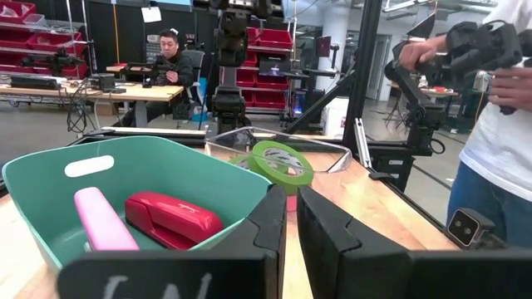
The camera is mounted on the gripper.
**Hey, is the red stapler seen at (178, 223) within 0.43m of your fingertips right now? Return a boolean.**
True

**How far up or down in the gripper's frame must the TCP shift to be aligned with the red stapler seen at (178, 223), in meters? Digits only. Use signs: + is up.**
-0.139

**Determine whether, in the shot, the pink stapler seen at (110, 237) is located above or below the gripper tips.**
Below

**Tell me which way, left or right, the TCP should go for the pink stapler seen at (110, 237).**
left

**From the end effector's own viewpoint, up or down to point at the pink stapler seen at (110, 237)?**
down

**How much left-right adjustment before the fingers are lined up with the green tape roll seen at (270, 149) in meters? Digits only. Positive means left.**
0.007

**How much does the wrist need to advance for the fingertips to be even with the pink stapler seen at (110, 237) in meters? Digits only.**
0.121

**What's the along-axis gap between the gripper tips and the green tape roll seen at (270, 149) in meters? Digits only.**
0.387

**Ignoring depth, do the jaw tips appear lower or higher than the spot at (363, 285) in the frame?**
Higher

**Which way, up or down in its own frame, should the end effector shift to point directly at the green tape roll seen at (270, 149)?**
down

